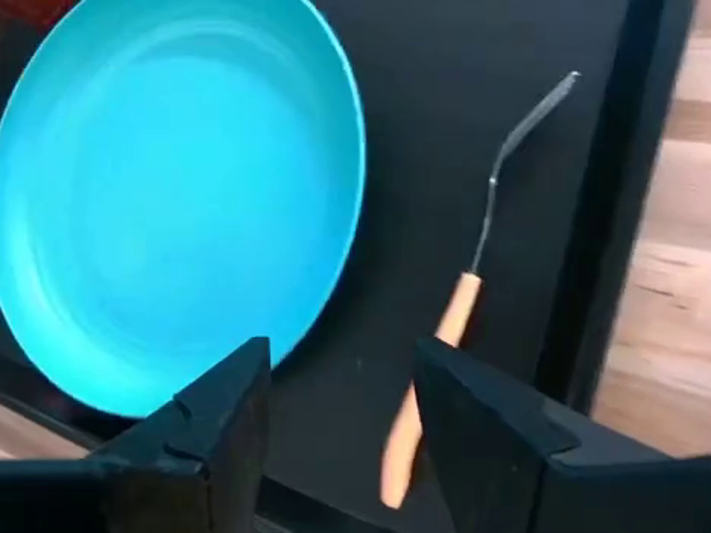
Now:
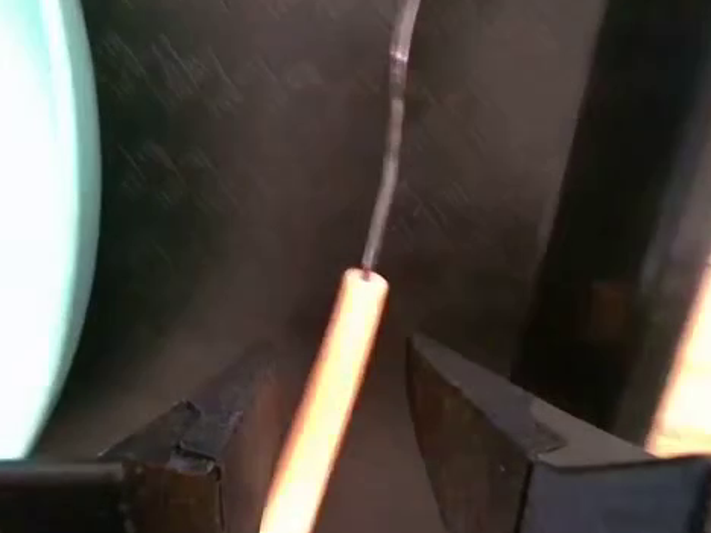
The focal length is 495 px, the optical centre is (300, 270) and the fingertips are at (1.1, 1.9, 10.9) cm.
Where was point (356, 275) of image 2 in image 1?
[469, 272]
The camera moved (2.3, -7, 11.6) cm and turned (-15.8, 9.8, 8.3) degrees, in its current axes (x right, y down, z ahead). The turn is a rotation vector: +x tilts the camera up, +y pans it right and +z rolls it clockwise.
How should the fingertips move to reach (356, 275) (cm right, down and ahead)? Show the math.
Match in image 1: (469, 272)
Lens distortion: small
Corrected for the turn = (469, 272) rotated by (15.8, -9.8, -8.3) degrees = (372, 116)
Disparity in y = 116 − 275 = -159 px
Pixels from centre = 116 − 270 = -154 px
Depth = (focal length × move down − pixels from centre × move ahead) / disparity = (495 × (-7) − (-154) × 11.6) / (-159) = (-3465 − (-1786.4)) / (-159) = -1678.6 / (-159) = 10.6 cm
Right of the camera = (x − centre x) × depth / focal length = (356 − 300) × 10.6 / 495 = 1.2 cm
Down from the camera = (y − centre y) × depth / focal length = (275 − 270) × 10.6 / 495 = 0.1 cm
Offset = (right, down, depth) − fingertips = (1.2, 0.1, 10.6) − (1.1, 1.9, 10.9) = (0.1, -1.8, -0.3) cm
Between the fingers? maybe
